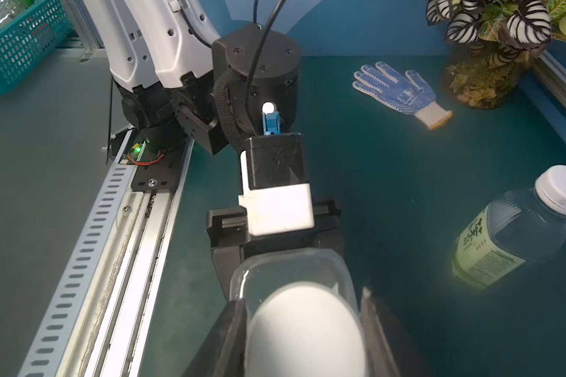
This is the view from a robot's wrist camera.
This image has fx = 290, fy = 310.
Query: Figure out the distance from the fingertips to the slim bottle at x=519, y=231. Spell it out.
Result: two hundred ninety-two millimetres
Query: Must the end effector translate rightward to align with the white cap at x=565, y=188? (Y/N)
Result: Y
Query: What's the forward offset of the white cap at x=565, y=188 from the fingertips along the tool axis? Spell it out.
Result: one hundred fifty-four millimetres
